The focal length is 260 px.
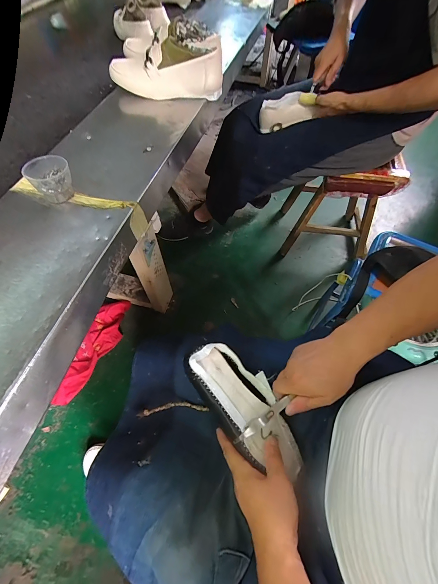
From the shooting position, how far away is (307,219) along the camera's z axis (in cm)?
105.8

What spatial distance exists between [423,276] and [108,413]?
0.956m

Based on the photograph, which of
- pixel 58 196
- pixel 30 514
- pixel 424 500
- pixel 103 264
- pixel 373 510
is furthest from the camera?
pixel 30 514

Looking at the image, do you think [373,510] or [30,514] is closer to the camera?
[373,510]

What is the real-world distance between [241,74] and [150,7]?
4.672 ft

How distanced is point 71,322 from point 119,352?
0.731 metres

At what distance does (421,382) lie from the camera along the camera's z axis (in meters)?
0.297

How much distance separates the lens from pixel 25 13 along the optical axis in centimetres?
110.6

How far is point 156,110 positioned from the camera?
0.622m

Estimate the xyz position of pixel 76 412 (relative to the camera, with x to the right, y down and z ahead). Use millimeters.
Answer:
(-492, 416, 915)

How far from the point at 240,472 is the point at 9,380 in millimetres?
295

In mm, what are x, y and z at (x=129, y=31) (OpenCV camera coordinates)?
(-284, -829, 842)

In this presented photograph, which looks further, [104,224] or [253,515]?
[104,224]

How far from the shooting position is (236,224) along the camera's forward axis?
1.362 metres

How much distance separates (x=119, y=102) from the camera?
0.634 metres

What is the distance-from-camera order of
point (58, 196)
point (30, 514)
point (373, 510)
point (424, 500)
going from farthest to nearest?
1. point (30, 514)
2. point (58, 196)
3. point (373, 510)
4. point (424, 500)

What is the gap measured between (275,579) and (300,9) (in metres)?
1.620

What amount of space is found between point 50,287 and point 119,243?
0.374 feet

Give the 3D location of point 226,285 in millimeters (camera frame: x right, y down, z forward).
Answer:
(34, -26, 1154)

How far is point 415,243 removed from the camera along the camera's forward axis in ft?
2.191

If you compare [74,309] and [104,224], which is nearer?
[74,309]

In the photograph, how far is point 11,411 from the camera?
11.14 inches

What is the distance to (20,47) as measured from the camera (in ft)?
3.794
